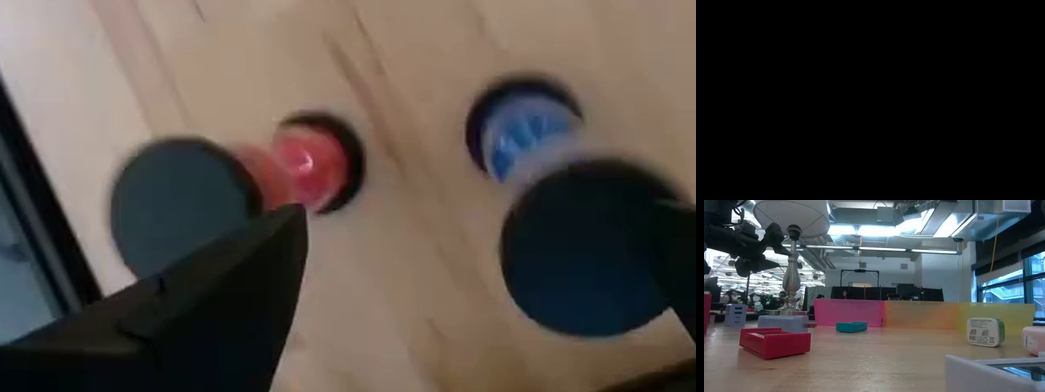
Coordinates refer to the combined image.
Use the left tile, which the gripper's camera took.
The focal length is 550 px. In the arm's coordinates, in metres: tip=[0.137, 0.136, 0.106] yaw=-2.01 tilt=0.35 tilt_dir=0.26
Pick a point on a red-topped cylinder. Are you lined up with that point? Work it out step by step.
Red-topped cylinder: pixel (303, 164)
Going straight down, the gripper lands at: (524, 153)
Offset right in the image ≈ -0.077 m
Offset up in the image ≈ -0.001 m
Image right, in the arm's axes = (cos(yaw), sin(yaw)) = (cos(-2.01), sin(-2.01)) = (-0.425, -0.905)
Image up, in the arm's axes = (-sin(yaw), cos(yaw)) = (0.905, -0.425)
Move = offset right × image right + offset up × image up = -0.077 × (-0.425, -0.905) + (-0.001) × (0.905, -0.425) = (0.032, 0.070) m
Target = tip + move = (0.137, 0.136) + (0.032, 0.070) = (0.169, 0.206) m
Length of the move = √(0.032² + 0.070²) = 0.077 m
Lined up (within 0.02 m)? 0.077 ≥ 0.02, so no
